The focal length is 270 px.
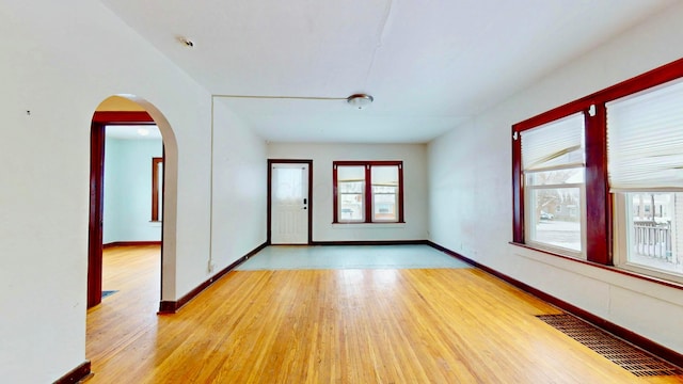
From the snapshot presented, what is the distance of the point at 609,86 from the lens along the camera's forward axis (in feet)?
7.41

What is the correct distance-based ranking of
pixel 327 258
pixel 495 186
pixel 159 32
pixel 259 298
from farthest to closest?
pixel 327 258 > pixel 495 186 > pixel 259 298 > pixel 159 32

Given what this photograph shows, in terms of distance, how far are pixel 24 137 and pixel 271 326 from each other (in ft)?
6.72

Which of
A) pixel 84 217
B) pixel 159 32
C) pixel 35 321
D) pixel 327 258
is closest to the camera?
pixel 35 321

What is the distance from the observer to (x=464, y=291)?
3.25 meters

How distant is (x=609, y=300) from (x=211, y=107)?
15.1 ft

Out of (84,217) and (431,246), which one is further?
(431,246)

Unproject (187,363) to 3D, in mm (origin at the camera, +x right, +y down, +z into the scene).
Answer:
(-1064, 1182, 1858)

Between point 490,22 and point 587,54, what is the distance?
1202 mm

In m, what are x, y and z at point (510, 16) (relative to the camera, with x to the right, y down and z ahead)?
(1.22, -1.26, 1.94)

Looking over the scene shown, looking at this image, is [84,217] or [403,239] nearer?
[84,217]

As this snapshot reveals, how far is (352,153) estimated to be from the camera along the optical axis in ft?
21.6

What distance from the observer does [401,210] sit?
663 cm

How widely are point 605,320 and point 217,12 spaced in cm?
392

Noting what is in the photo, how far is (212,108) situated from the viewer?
3.53 meters

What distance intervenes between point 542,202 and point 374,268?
2.44 metres

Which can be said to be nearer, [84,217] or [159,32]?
[84,217]

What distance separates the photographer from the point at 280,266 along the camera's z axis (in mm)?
4508

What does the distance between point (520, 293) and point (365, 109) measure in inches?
122

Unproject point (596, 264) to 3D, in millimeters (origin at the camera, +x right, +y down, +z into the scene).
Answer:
(2248, 636, 2379)

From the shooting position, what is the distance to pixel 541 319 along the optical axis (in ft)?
8.22

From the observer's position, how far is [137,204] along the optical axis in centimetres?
641

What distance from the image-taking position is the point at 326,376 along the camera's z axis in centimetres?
173
